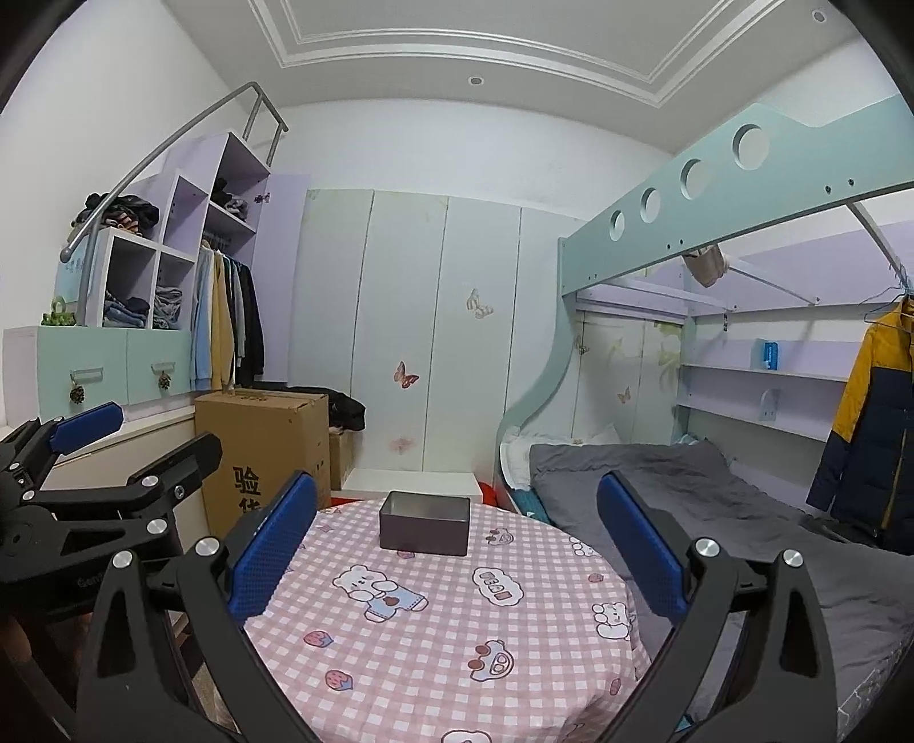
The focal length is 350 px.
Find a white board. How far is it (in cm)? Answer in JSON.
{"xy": [471, 352], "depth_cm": 175.9}
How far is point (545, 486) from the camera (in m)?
1.325
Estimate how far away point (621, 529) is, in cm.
9.2
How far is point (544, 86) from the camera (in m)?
1.460
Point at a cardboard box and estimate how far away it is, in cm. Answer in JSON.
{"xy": [341, 442], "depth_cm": 145.5}
